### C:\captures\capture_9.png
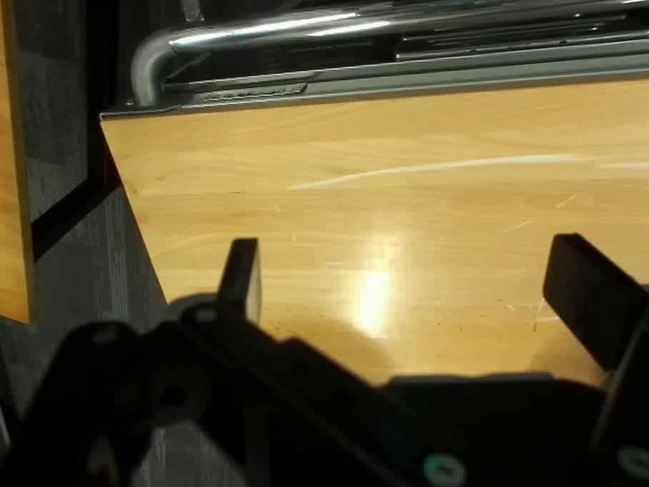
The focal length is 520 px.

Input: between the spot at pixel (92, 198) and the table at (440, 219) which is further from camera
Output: the spot at pixel (92, 198)
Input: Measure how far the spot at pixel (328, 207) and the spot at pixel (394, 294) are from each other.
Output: 110 mm
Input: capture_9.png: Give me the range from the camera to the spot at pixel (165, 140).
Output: 493 mm
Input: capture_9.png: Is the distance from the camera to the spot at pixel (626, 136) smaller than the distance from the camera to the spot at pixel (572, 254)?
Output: no
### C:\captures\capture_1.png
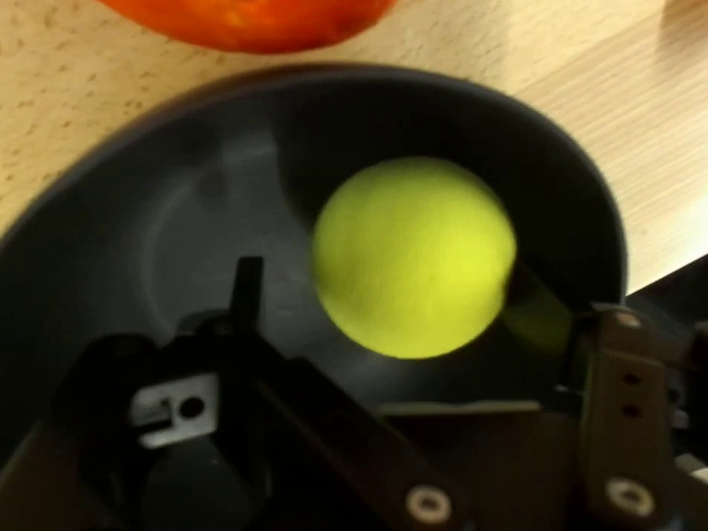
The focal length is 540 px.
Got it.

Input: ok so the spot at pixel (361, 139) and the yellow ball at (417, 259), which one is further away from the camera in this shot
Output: the spot at pixel (361, 139)
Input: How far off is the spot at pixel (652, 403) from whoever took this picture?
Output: 90 mm
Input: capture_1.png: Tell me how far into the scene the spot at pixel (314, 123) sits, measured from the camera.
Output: 167 mm
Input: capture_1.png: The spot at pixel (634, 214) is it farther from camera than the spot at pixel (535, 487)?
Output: yes
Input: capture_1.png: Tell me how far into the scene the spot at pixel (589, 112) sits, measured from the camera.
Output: 201 mm
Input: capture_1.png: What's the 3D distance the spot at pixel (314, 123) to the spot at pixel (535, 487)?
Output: 121 mm
